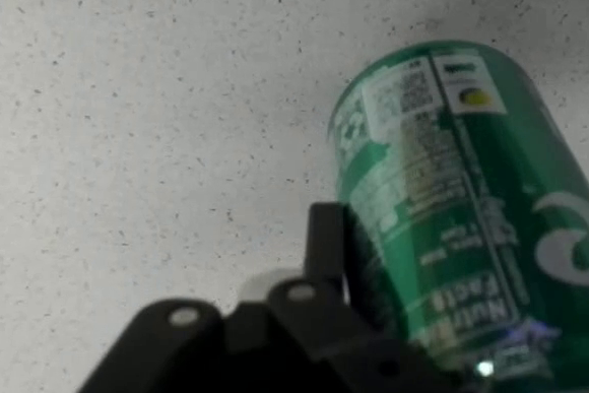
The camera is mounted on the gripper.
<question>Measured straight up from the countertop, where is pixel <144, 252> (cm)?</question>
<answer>Approx. 0.0 centimetres</answer>
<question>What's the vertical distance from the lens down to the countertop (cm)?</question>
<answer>Approx. 35.9 centimetres</answer>
